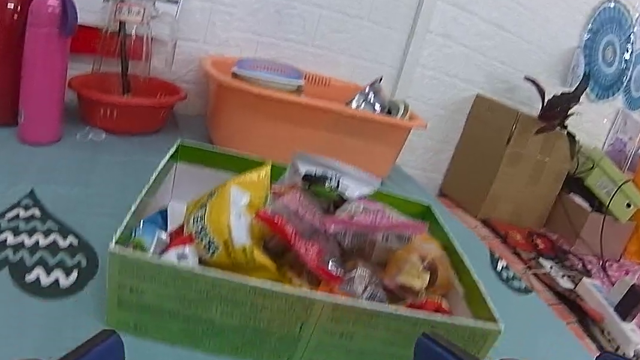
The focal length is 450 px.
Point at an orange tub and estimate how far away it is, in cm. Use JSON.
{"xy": [306, 119], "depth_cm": 55.6}
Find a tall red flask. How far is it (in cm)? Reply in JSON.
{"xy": [2, 28], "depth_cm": 49.1}
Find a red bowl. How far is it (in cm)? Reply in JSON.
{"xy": [126, 104], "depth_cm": 56.9}
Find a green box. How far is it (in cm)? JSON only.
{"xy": [294, 330], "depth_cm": 28.4}
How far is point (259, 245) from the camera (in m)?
0.305
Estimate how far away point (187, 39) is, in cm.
70.3
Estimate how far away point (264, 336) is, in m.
0.288
